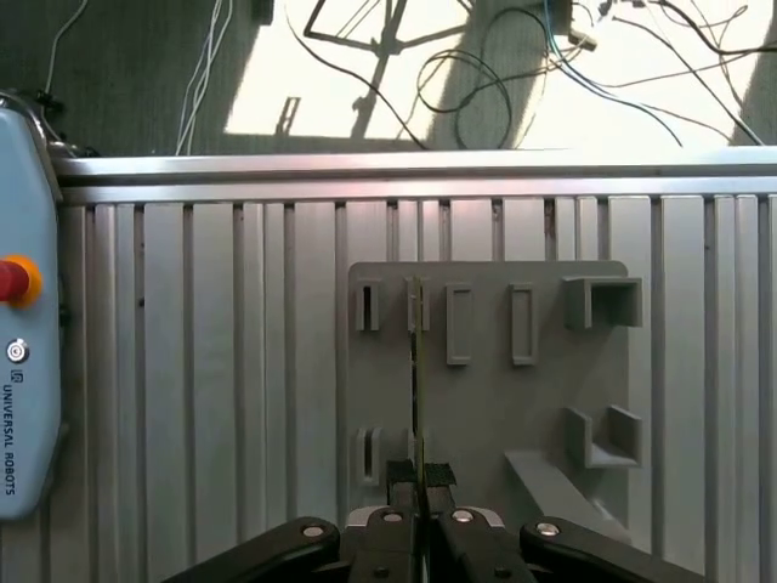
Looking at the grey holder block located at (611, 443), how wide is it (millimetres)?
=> 50 millimetres wide.
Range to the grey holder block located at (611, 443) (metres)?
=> I'd estimate 0.347 metres.
